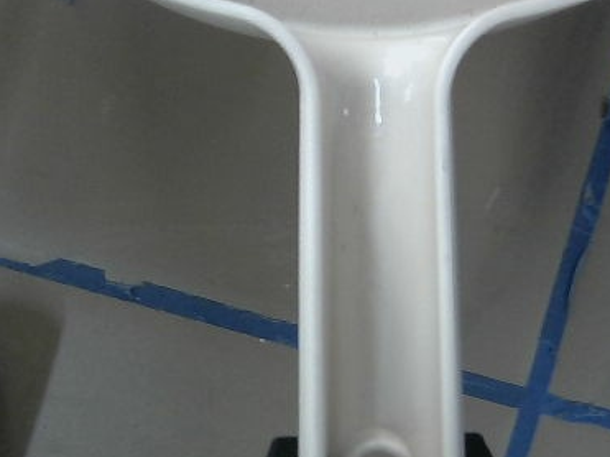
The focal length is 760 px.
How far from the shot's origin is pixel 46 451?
1.067 ft

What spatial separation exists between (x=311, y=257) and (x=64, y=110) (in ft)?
0.630

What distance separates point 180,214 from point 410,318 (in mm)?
177

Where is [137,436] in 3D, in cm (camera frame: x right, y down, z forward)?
(-7.1, 8.8, 32.6)

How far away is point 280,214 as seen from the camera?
31.8 cm

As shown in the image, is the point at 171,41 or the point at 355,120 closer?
the point at 355,120

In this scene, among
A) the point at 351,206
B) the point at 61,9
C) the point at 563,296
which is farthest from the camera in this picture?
the point at 563,296

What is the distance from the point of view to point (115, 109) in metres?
0.310

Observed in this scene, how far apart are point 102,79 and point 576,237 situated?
0.208 metres

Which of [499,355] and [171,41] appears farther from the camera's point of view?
[499,355]

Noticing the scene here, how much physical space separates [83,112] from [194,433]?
0.142 m

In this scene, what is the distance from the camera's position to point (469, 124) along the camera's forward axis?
31.6cm

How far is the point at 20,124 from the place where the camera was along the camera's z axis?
30.9cm

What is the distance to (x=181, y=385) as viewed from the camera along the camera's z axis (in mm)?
325

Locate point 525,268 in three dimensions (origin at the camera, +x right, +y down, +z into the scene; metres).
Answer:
(0.094, 0.017, 0.324)

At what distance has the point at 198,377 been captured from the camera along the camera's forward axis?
1.065 ft

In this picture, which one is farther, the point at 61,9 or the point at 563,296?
the point at 563,296

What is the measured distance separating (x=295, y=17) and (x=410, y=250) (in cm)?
8.7

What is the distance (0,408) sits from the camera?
1.057 ft

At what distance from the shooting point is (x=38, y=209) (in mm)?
314

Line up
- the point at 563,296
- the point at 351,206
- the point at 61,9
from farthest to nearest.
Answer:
the point at 563,296 → the point at 61,9 → the point at 351,206

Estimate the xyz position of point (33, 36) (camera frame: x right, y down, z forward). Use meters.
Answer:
(-0.109, -0.077, 0.306)
